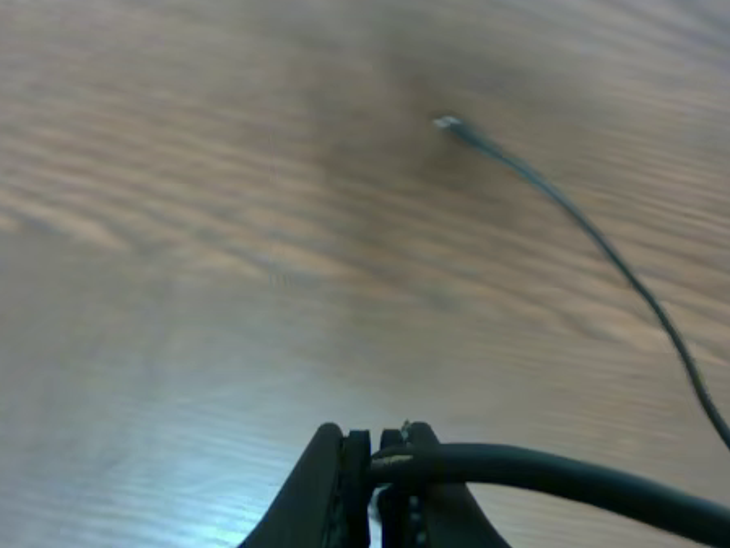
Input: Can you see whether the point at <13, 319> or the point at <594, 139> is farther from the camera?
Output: the point at <594, 139>
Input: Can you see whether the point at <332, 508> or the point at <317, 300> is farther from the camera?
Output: the point at <317, 300>
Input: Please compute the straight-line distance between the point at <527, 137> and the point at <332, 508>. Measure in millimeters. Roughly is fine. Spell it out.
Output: two hundred eighty-eight millimetres
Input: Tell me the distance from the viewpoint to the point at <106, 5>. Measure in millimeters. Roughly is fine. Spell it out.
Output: three hundred eight millimetres
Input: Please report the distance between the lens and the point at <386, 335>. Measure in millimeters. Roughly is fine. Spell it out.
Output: two hundred eighty-nine millimetres
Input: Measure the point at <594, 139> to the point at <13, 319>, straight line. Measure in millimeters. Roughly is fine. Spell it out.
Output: three hundred forty-two millimetres
